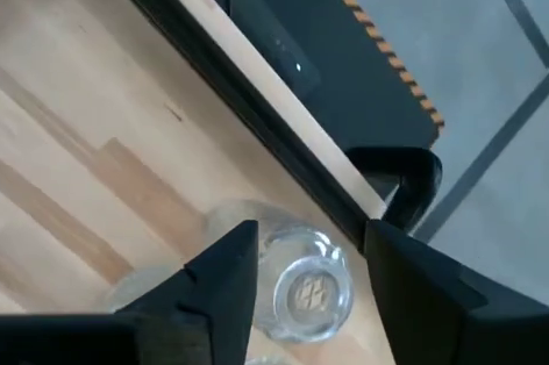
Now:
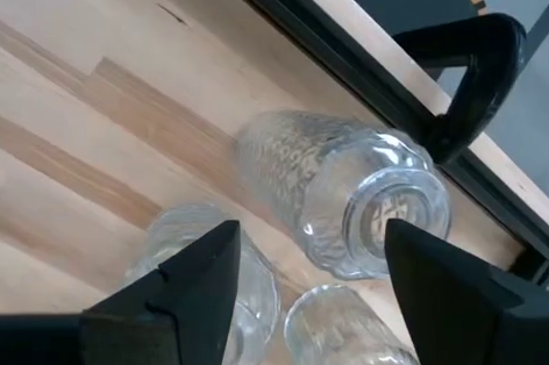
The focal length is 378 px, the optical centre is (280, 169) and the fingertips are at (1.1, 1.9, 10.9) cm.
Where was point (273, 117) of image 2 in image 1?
[240, 205]
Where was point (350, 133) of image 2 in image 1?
[293, 228]
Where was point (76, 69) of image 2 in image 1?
[88, 143]
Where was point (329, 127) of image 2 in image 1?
[281, 220]
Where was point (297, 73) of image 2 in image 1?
[266, 173]
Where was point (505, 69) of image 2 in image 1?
[423, 191]
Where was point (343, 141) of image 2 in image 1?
[287, 233]
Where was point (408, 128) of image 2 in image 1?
[348, 225]
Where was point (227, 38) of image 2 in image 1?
[213, 137]
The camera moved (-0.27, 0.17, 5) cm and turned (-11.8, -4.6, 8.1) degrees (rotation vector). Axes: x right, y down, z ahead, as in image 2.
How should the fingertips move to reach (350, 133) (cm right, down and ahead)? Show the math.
In image 1: (293, 228)
Lens distortion: small
Without the rotation = (293, 228) rotated by (11.8, 4.6, -8.1) degrees = (326, 145)
Shift in x = 326 - 350 = -24 px
Pixels from centre = 326 - 280 = 46 px
Depth = (focal length * move right - pixels from centre * move ahead) / shift = (378 * (-0.27) - 46 * 5) / (-24) = (-102.06 - 230) / (-24) = -332.06 / (-24) = 13.8 cm
Right of the camera = (x - centre x) * depth / focal length = (350 - 280) * 13.8 / 378 = 2.6 cm
Down from the camera = (y - centre y) * depth / focal length = (133 - 169) * 13.8 / 378 = -1.3 cm
From the fingertips = (right, down, depth) - fingertips = (2.6, -1.3, 13.8) - (1.1, 1.9, 10.9) = (1.5, -3.2, 2.9) cm
Between the fingers? no
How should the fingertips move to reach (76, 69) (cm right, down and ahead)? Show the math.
In image 1: (88, 143)
Lens distortion: small
Without the rotation = (88, 143) rotated by (11.8, 4.6, -8.1) degrees = (113, 91)
Shift in x = 113 - 76 = 37 px
Pixels from centre = 113 - 280 = -167 px
Depth = (focal length * move right - pixels from centre * move ahead) / shift = (378 * (-0.27) - (-167) * 5) / 37 = (-102.06 - (-835)) / 37 = 732.94 / 37 = 19.8 cm
Right of the camera = (x - centre x) * depth / focal length = (76 - 280) * 19.8 / 378 = -10.7 cm
Down from the camera = (y - centre y) * depth / focal length = (69 - 169) * 19.8 / 378 = -5.2 cm
From the fingertips = (right, down, depth) - fingertips = (-10.7, -5.2, 19.8) - (1.1, 1.9, 10.9) = (-11.8, -7.1, 8.9) cm
Between the fingers? no
